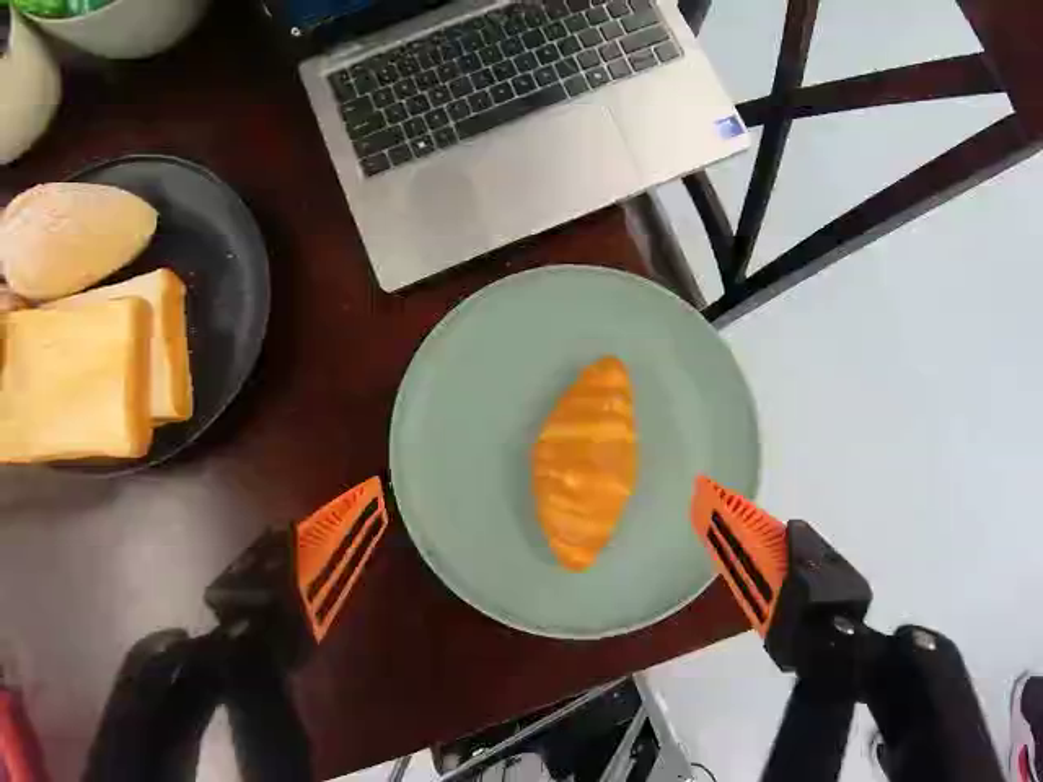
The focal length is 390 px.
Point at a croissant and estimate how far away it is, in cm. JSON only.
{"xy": [587, 465], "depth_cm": 23.3}
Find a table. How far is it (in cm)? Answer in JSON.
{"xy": [400, 686], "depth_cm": 26.3}
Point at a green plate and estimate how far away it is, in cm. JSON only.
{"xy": [465, 360], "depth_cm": 27.8}
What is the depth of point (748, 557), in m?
0.132
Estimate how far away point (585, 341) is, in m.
0.281
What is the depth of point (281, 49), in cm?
32.2
